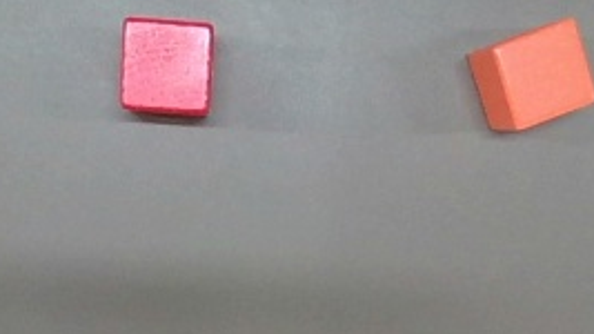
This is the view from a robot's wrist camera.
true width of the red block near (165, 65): 4.9 centimetres.
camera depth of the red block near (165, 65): 47.2 centimetres.
